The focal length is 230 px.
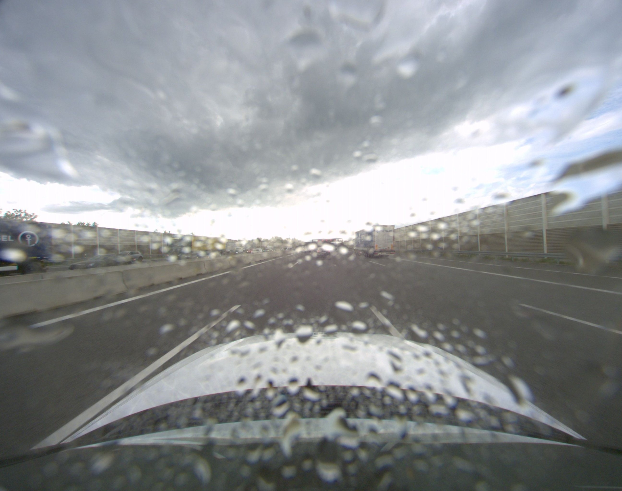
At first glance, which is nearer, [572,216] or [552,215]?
[572,216]

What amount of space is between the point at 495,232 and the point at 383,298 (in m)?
25.7

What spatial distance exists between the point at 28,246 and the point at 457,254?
41.1 meters

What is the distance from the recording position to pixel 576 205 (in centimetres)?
1728

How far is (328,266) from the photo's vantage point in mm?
17919

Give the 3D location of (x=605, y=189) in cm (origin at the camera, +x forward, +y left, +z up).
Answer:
(1539, -1919, 357)

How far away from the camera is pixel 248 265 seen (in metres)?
20.1

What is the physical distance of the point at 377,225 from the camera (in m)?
27.1

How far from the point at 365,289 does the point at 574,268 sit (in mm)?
14172

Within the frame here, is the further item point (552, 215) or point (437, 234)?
point (437, 234)

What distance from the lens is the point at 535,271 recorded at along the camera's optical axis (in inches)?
486

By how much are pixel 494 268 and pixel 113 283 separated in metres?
18.6

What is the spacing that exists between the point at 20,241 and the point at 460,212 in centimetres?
4285

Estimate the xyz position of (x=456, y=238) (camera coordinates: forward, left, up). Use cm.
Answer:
(3237, -1958, 79)

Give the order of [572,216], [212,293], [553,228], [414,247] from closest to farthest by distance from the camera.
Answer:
[212,293] → [572,216] → [553,228] → [414,247]

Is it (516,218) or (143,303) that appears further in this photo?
(516,218)

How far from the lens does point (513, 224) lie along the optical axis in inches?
901

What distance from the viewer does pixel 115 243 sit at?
4304 cm

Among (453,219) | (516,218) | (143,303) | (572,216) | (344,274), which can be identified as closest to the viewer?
(143,303)

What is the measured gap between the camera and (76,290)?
6828 millimetres

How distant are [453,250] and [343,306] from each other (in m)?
29.9

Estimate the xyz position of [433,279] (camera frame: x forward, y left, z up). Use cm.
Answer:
(998, -508, -150)

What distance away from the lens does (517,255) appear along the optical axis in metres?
22.4
